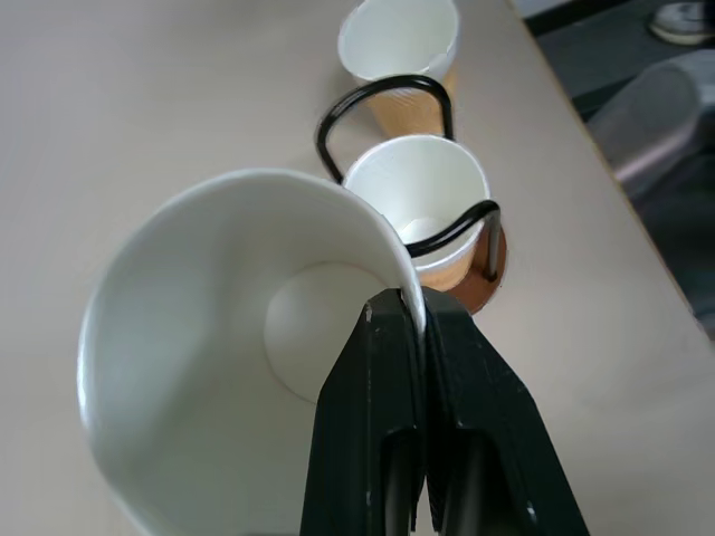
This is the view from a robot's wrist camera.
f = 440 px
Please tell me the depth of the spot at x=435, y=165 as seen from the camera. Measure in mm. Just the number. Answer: 237
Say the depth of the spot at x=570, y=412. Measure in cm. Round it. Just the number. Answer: 26
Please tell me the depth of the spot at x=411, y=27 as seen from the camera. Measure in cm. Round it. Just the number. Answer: 28
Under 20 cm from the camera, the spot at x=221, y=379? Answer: yes
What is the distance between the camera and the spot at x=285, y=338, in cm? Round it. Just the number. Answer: 15
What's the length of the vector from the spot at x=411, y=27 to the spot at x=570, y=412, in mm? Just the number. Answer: 259
